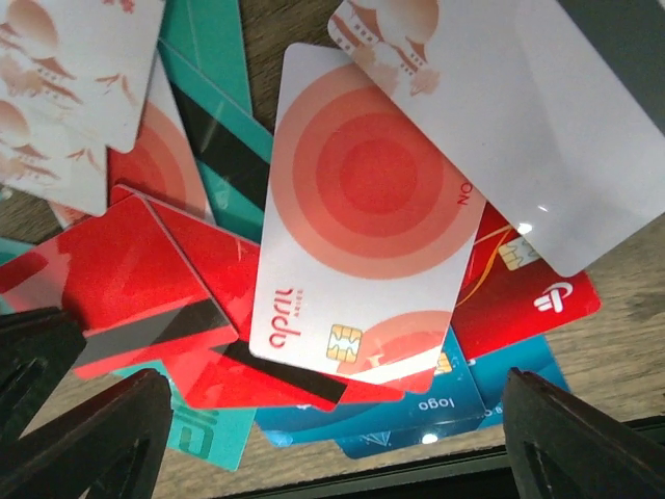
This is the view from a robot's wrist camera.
In reality, the card at pixel x=372, y=217 is 0.06m wide.
Along the camera's viewing axis, the card at pixel x=372, y=217 is 0.11m out.
